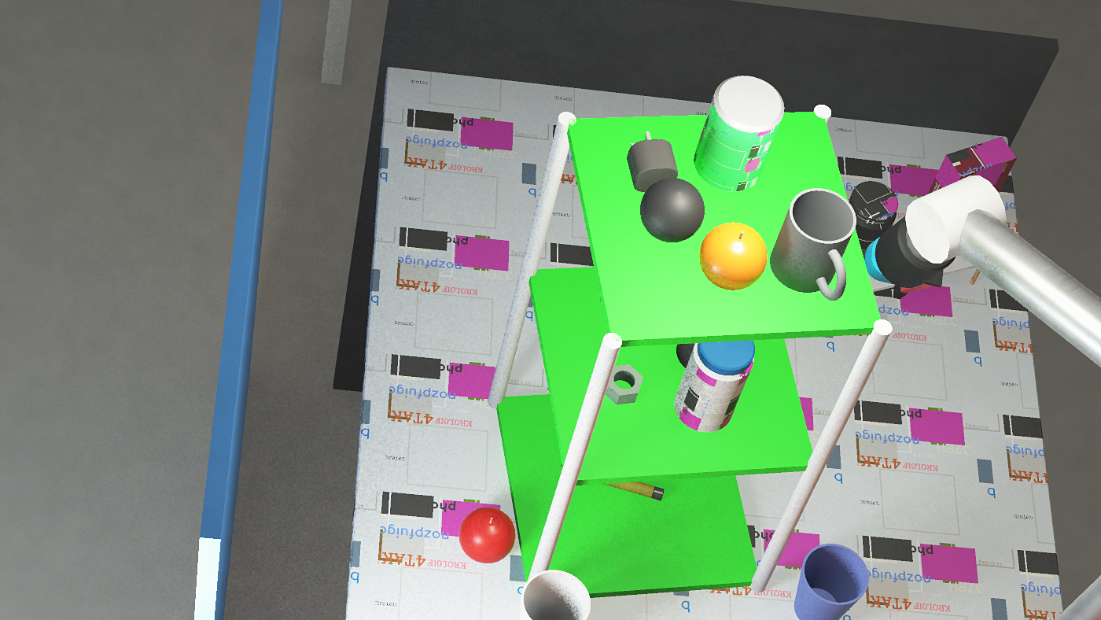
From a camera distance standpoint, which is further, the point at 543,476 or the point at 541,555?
the point at 543,476

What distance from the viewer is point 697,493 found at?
9.627ft

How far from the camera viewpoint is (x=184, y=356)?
3933 millimetres

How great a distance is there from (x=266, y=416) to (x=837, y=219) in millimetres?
1682

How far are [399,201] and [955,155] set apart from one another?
730 mm

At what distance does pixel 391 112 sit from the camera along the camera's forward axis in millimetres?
3214

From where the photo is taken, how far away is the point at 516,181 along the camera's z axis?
3.181 m

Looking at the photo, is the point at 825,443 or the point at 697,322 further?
the point at 825,443

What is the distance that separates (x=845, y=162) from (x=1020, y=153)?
127.9cm

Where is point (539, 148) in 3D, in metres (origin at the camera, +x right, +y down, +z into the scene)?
(-0.016, -0.220, 3.219)

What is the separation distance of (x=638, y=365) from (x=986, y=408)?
622mm

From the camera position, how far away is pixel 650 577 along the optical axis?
2.857 m

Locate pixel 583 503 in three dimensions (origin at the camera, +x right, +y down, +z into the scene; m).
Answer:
(0.041, 0.238, 2.901)

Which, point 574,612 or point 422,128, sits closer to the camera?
point 574,612

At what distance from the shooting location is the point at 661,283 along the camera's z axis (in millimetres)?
2408

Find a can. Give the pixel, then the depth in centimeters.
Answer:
(738,133), 240.6 centimeters

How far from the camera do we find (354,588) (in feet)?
9.192

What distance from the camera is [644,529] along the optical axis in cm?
289.3

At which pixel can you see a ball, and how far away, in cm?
[672, 210], 238.8 cm
